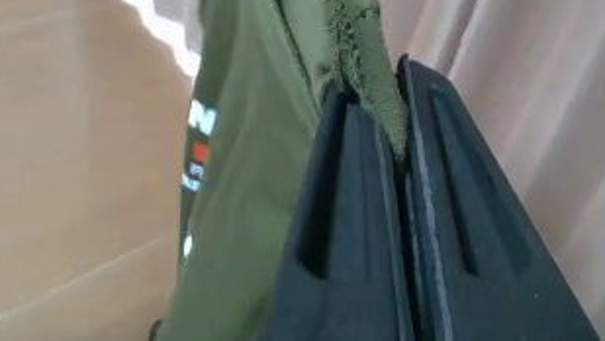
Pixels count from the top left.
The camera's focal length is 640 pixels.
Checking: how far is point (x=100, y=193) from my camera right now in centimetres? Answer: Roughly 132.1 cm.
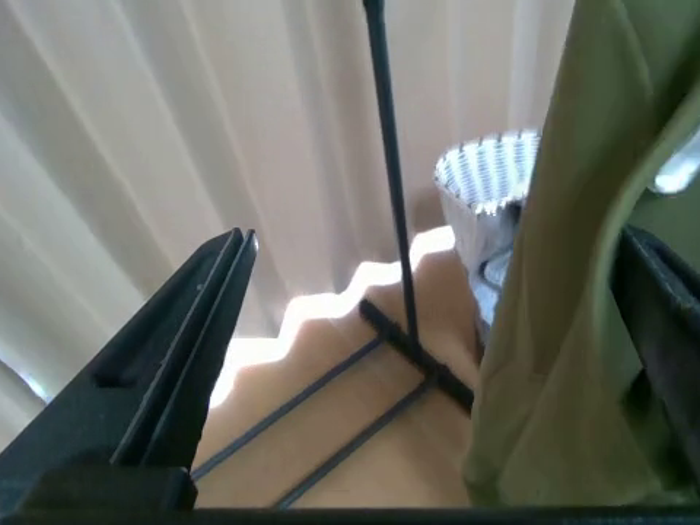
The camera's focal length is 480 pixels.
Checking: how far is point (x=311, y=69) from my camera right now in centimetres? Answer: Roughly 84.3 cm.
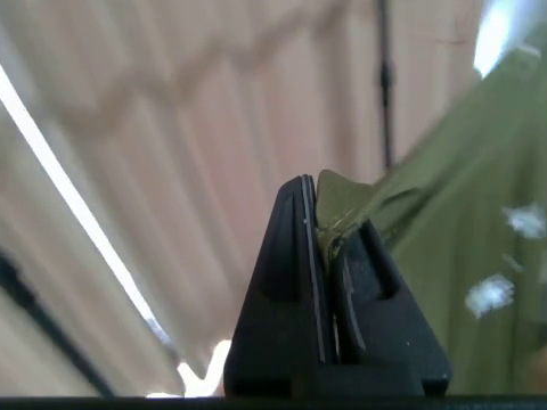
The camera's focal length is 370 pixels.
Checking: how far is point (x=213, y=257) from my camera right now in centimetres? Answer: Roughly 101.4 cm.
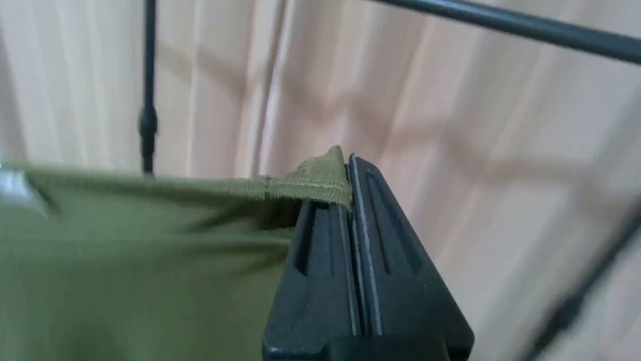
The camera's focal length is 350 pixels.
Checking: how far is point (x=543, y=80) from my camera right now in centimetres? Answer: Roughly 60.2 cm.
